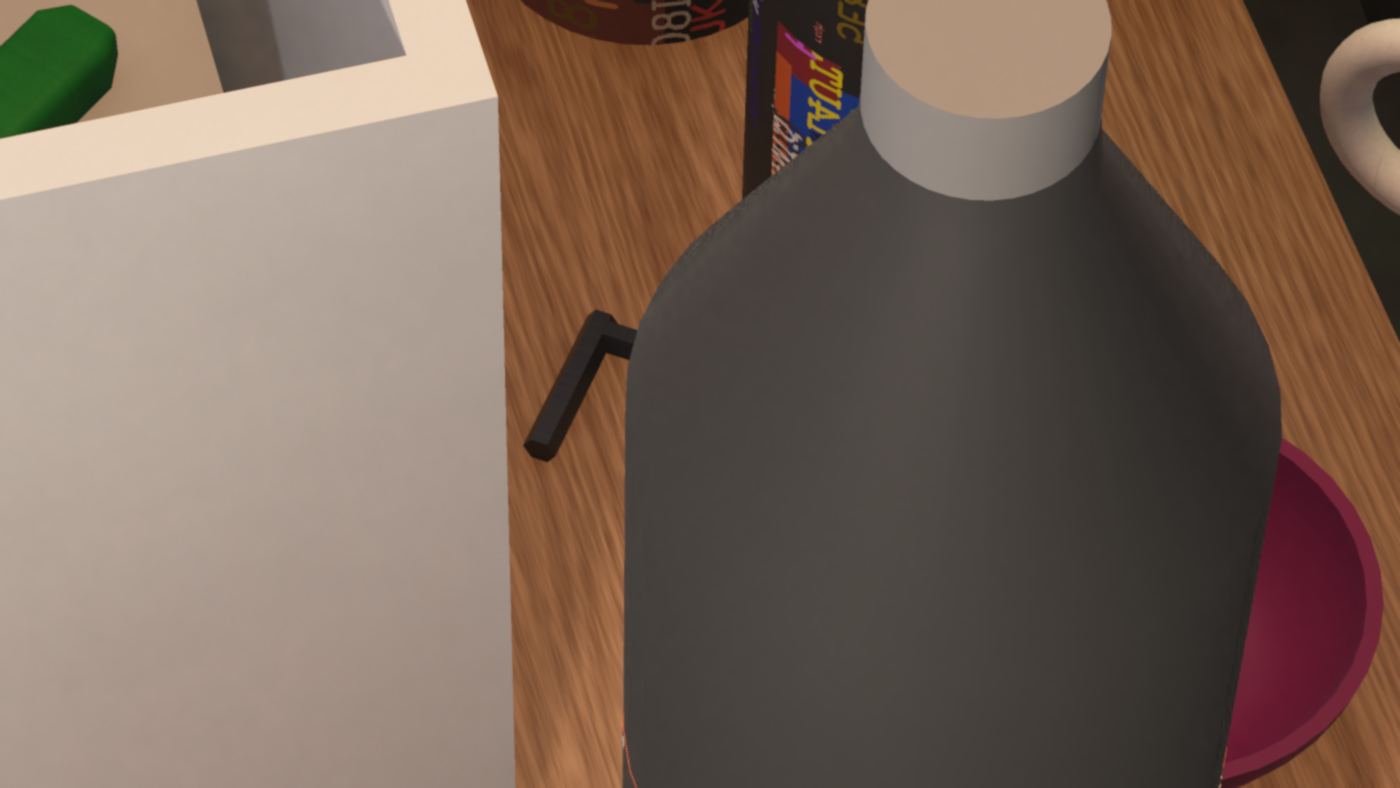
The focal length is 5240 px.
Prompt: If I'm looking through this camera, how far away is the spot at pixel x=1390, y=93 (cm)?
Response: 103.6cm

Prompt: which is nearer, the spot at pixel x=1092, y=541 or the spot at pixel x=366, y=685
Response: the spot at pixel x=1092, y=541

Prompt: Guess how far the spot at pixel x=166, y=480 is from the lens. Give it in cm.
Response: 79.9cm

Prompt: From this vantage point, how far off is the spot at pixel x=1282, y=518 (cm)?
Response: 95.4cm

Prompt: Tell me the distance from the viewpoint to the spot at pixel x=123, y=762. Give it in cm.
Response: 85.8cm

